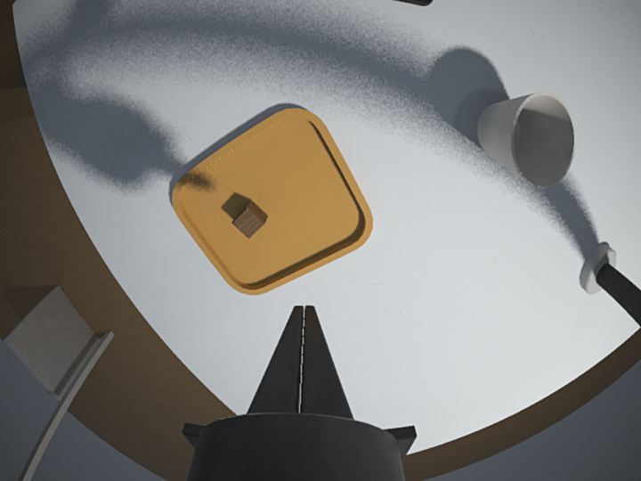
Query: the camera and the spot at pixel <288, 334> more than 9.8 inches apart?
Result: Nope
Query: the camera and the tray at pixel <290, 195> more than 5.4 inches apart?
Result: Yep
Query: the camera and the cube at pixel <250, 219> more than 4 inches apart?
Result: Yep
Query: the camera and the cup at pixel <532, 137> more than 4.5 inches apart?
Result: Yep
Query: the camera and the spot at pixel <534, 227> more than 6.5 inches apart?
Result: Yep
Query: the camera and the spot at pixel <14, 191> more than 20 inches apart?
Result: Yep
